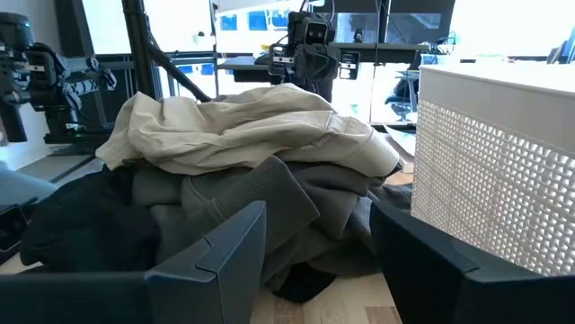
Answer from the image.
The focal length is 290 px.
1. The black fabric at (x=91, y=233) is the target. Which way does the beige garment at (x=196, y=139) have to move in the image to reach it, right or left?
left
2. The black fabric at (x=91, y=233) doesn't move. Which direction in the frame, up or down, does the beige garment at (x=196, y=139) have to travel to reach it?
down
